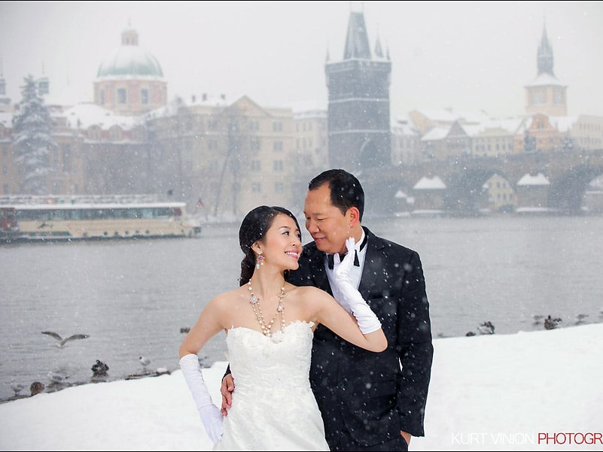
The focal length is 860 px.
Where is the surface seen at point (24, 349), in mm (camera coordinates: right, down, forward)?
(-4264, 1900, 13298)

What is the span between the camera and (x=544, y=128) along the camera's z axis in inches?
2124

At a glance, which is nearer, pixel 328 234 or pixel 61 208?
pixel 328 234

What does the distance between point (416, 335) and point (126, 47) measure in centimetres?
5931

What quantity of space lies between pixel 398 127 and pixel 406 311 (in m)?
55.6

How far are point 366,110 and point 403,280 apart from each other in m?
50.1

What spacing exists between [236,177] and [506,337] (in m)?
33.8

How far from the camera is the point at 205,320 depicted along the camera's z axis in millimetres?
2236

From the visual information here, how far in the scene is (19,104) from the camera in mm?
41414

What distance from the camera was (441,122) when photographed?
59.7 meters

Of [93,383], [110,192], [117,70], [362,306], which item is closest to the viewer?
[362,306]

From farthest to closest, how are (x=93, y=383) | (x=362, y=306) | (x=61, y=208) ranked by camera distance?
(x=61, y=208) → (x=93, y=383) → (x=362, y=306)

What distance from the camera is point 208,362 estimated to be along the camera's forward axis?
33.8 ft

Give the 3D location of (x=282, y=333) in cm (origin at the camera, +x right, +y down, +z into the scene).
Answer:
(-5, 28, 224)

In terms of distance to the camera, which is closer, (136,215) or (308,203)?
(308,203)

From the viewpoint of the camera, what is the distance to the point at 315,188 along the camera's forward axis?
7.46ft

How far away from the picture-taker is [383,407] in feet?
7.57

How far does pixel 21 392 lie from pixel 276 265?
28.1 feet

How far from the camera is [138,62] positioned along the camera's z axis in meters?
57.8

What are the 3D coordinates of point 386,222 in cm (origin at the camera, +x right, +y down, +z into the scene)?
(370, -13, 3741)

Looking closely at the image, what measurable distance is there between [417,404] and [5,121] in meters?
42.9

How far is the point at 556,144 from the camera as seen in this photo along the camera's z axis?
53.1 metres
